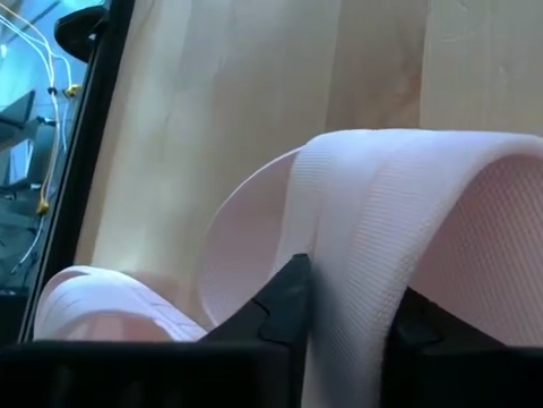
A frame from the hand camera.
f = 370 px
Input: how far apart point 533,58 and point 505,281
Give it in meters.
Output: Around 0.077 meters.
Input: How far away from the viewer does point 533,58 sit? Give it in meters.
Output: Roughly 0.117 meters from the viewpoint.
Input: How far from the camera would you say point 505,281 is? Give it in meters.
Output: It's roughly 0.095 meters from the lens.
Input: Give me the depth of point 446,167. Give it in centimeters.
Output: Around 7.2 centimeters.
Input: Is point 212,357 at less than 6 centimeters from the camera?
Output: yes
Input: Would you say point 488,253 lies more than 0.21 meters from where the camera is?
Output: no
